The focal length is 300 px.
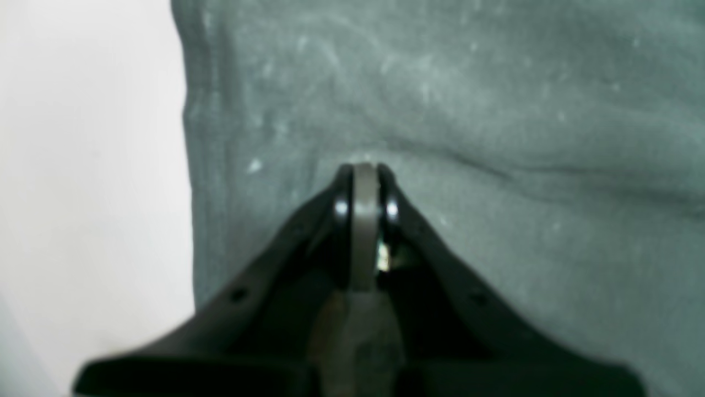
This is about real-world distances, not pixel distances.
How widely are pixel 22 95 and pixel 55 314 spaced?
0.101 metres

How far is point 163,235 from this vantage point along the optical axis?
13.1 cm

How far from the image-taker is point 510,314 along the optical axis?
60mm

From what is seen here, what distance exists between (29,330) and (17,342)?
11 mm

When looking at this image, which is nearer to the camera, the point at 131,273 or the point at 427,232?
the point at 427,232

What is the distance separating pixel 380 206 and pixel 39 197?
0.511 feet

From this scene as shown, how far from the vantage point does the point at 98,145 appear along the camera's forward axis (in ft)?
0.420

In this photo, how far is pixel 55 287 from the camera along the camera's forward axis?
0.452 ft

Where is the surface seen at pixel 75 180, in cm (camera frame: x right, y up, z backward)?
(-12.5, 1.0, -13.1)

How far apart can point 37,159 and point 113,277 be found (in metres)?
0.062

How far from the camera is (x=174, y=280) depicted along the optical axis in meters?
0.133

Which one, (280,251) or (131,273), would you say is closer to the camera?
(280,251)

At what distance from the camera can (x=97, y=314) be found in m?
0.137

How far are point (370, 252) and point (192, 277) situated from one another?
0.086 m

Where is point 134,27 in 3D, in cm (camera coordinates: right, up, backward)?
(-9.2, 7.1, -12.1)

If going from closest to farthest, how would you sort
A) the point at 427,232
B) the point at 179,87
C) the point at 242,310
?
the point at 242,310
the point at 427,232
the point at 179,87

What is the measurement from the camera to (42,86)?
127 mm

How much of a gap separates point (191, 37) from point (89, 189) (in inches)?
3.16

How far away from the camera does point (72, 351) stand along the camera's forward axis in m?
0.141

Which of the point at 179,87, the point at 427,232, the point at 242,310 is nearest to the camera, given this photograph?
the point at 242,310

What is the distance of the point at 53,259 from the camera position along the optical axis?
13.6 centimetres

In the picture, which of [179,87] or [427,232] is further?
[179,87]

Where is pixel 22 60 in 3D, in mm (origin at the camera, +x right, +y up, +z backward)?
(-146, 61, -127)
